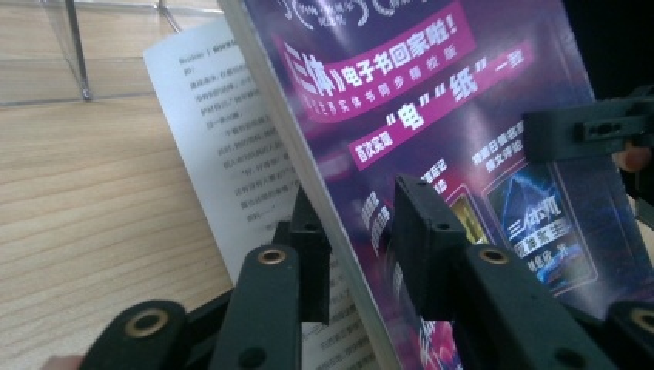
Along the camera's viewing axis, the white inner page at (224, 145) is 0.175 meters out.
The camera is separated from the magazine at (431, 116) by 0.146 meters.
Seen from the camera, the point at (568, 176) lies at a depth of 0.165 meters.
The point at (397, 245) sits 0.100 meters from the camera.
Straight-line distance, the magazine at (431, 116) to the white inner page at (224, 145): 0.104 meters.
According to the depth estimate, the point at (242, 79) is 0.179 meters from the camera.
